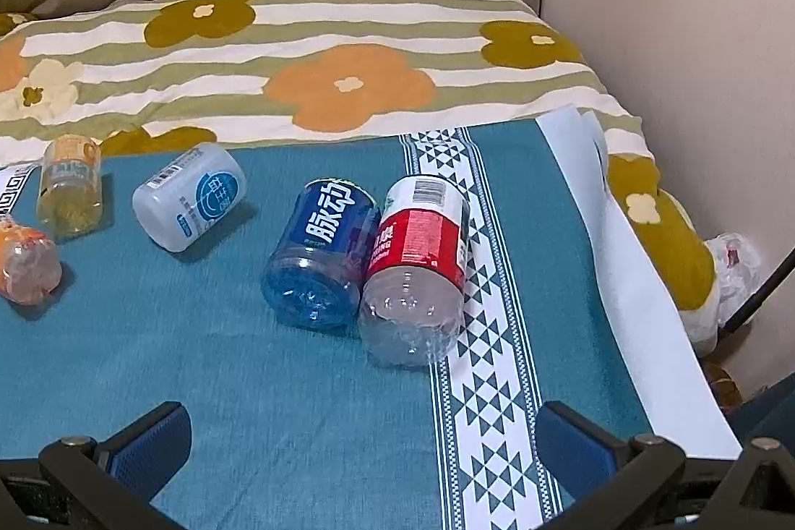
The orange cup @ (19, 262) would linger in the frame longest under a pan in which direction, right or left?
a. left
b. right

a

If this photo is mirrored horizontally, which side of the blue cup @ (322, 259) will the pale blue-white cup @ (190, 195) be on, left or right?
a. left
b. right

b

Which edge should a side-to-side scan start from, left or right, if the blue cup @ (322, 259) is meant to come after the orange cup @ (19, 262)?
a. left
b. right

a

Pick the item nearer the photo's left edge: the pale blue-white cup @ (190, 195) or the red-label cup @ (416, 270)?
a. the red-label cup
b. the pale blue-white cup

b

